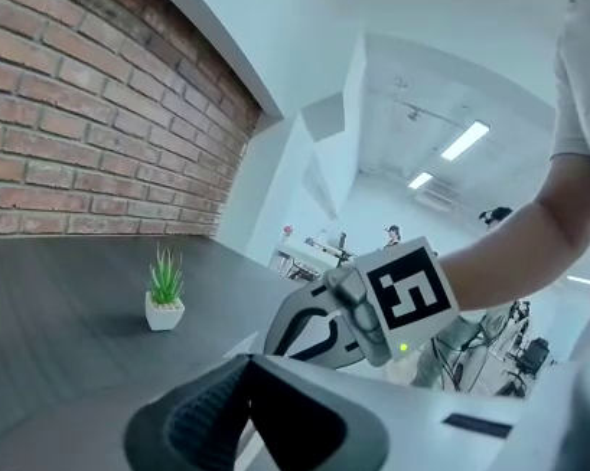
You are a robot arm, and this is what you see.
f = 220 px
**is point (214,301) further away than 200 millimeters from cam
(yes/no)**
Yes.

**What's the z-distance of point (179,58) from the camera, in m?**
Approx. 0.471 meters.

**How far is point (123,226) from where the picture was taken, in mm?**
Approx. 515 millimeters.

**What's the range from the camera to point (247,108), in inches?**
Approx. 34.1 inches.

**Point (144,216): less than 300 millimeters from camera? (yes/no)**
No.

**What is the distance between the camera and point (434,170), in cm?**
Approx. 409.3 centimeters.

